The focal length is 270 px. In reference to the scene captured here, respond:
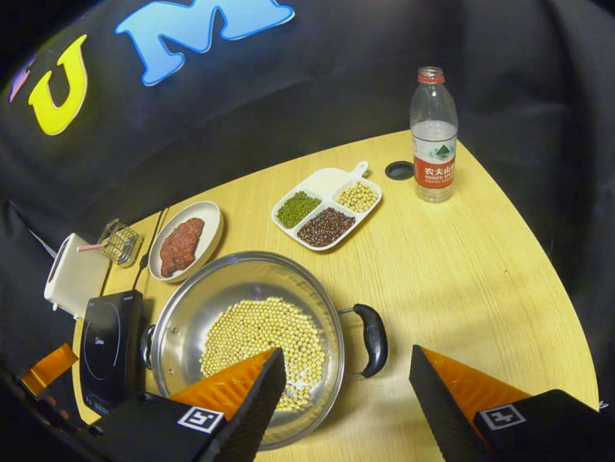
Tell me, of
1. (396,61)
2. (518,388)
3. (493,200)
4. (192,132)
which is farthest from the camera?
(192,132)

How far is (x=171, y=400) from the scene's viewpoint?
0.068 meters

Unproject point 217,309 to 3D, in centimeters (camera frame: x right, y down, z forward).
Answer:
(-14.0, 13.0, 36.2)

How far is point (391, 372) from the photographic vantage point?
22.9 cm

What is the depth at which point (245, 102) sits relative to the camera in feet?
1.595

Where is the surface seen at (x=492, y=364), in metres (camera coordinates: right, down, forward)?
(0.187, 0.158, 0.186)

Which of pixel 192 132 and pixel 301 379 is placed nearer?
pixel 301 379

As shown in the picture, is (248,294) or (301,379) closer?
(301,379)

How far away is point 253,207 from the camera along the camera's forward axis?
52.5cm

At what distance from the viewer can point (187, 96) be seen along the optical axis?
0.457 metres

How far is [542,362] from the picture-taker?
156 millimetres

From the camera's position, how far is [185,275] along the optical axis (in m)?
0.436

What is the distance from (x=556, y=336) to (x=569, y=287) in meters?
0.486

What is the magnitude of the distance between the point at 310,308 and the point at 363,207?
0.189 metres

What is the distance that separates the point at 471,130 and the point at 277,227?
1.685 feet

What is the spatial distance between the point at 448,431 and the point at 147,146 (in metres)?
0.747

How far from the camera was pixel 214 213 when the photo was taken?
1.763 feet
